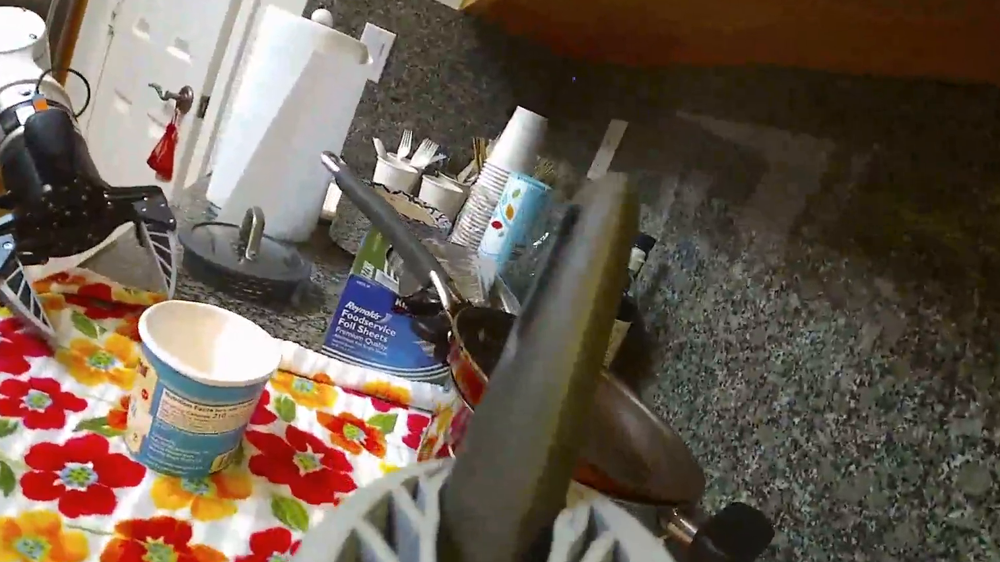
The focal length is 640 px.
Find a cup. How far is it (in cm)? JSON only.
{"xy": [172, 402], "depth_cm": 36.3}
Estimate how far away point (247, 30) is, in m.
1.48
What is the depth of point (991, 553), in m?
0.33
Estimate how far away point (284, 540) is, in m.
0.37
